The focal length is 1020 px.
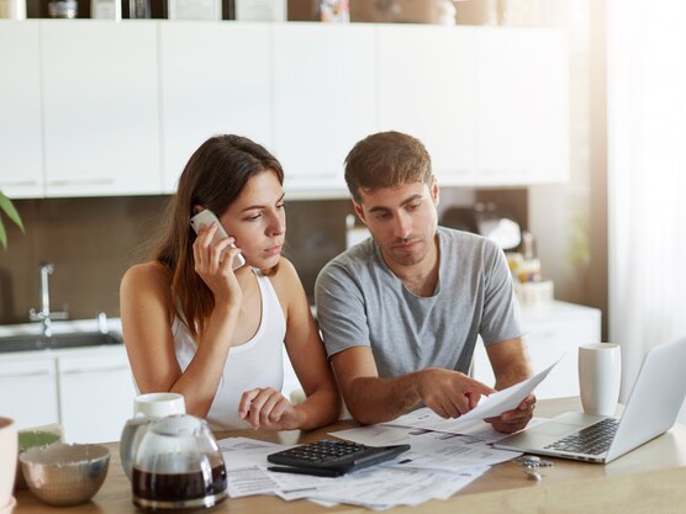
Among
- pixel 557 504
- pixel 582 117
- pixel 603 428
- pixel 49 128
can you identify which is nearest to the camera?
pixel 557 504

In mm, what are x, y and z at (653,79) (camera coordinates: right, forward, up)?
(1275, 4196, 730)

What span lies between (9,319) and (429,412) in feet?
8.36

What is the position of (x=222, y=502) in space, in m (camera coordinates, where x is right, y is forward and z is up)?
(-0.19, 1.62, -0.39)

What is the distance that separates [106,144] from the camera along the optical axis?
3.99m

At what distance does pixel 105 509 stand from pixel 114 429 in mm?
2217

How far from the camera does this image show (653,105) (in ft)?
13.8

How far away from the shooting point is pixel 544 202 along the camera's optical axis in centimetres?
489

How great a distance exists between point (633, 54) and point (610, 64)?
19 cm

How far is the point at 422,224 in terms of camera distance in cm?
238

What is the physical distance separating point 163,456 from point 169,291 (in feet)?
2.65

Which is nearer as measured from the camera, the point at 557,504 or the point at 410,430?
the point at 557,504

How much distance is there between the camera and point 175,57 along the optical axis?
13.3ft

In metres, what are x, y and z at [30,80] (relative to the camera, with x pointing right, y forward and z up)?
(-1.19, 3.89, 0.67)

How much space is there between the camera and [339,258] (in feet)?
8.21

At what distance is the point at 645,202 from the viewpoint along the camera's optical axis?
4306mm

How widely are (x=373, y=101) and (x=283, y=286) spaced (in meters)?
1.94

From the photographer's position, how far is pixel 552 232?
4.92 metres

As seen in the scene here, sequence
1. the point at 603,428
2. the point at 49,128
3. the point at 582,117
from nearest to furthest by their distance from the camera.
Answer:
the point at 603,428
the point at 49,128
the point at 582,117

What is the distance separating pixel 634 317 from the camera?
14.5 feet

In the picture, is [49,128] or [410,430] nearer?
[410,430]

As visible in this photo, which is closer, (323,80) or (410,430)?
(410,430)

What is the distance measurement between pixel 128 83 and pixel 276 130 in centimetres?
62
